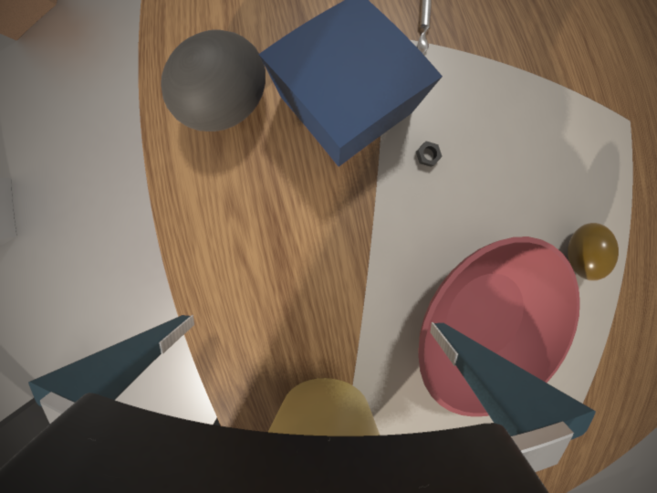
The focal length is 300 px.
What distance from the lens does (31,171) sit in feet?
2.926

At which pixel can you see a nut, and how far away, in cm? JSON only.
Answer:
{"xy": [433, 149], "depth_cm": 16.0}

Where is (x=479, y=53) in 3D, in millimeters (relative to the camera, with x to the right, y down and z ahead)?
(101, -129, 155)

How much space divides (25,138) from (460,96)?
179.6 cm

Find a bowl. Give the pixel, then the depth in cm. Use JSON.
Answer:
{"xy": [502, 315], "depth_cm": 17.3}

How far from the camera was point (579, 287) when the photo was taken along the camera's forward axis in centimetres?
17.3

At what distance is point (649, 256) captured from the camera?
0.551 feet

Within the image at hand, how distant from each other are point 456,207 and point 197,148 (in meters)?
0.163

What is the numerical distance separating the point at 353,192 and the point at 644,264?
287 mm

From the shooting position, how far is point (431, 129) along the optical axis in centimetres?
16.3

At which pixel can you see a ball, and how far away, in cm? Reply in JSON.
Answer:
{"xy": [213, 80], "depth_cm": 11.3}

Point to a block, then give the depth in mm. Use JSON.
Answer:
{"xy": [349, 76], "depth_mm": 108}

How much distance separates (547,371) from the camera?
149 millimetres

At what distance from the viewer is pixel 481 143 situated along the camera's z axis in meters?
0.163

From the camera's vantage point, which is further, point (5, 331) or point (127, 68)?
point (5, 331)

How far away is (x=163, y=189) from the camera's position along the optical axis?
0.562ft

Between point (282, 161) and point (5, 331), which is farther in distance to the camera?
point (5, 331)

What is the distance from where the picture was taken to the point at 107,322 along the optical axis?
966 millimetres

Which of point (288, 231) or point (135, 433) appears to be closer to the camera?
point (135, 433)

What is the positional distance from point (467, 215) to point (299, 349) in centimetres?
13.3

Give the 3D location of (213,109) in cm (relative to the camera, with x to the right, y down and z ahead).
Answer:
(-5.4, -6.4, 12.3)
